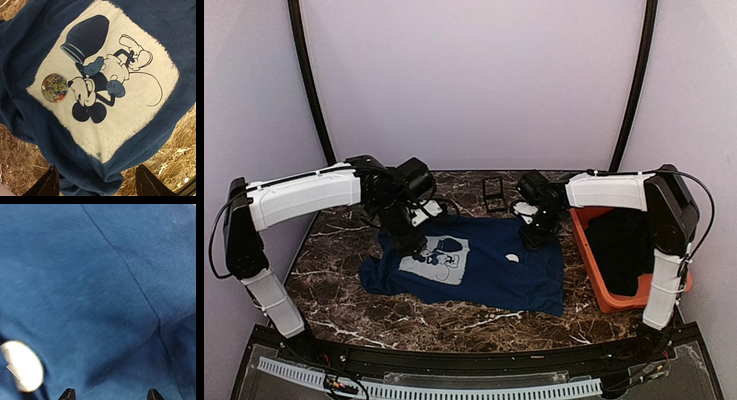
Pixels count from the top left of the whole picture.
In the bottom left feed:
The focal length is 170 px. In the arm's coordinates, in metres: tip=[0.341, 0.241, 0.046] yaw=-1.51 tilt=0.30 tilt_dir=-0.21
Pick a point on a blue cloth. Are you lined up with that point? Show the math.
Blue cloth: at (120, 278)
Where the gripper would land: (108, 376)
Error right in the picture: about 0.006 m
Error up in the picture: about 0.068 m
Picture right, in the arm's axes = (cos(yaw), sin(yaw)) = (cos(-1.51), sin(-1.51)) = (0.061, -0.998)
Picture up, in the arm's axes = (-sin(yaw), cos(yaw)) = (0.998, 0.061)
Move = error right * picture right + error up * picture up = 0.006 * (0.061, -0.998) + 0.068 * (0.998, 0.061) = (0.068, -0.002) m
Target = tip + move = (0.341, 0.241) + (0.068, -0.002) = (0.409, 0.239) m
Distance to move = sqrt(0.068^2 + (-0.002)^2) = 0.068 m
Lined up (within 0.02 m)? 0.068 >= 0.02, so no
